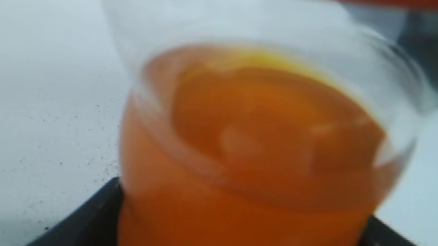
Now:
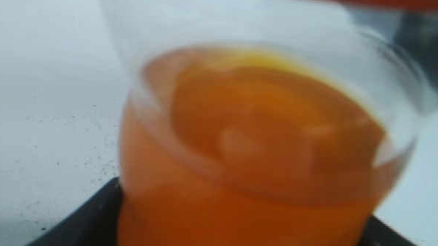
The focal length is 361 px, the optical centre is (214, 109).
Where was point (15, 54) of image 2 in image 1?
[17, 53]
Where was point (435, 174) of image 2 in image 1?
[437, 177]
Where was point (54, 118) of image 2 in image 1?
[57, 117]
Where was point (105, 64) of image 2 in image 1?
[108, 64]
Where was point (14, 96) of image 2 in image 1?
[16, 95]
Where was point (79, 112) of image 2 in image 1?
[81, 112]
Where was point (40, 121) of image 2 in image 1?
[43, 120]
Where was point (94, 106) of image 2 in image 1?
[97, 106]
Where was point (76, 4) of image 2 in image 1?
[78, 4]
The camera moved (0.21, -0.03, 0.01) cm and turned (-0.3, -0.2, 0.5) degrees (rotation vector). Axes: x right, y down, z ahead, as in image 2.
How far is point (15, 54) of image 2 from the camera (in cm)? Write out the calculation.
In image 1: (17, 53)
Lens distortion: small
Corrected for the turn = (17, 53) rotated by (0.3, 0.2, -0.5) degrees = (18, 53)
Shift in x = 18 − 15 = 3 px, too small to triangulate
Depth ≈ 23.6 cm
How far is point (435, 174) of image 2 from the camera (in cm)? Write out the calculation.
In image 1: (437, 177)
Lens distortion: small
Corrected for the turn = (437, 177) rotated by (0.3, 0.2, -0.5) degrees = (439, 173)
Shift in x = 439 − 435 = 4 px, too small to triangulate
Depth ≈ 19.6 cm
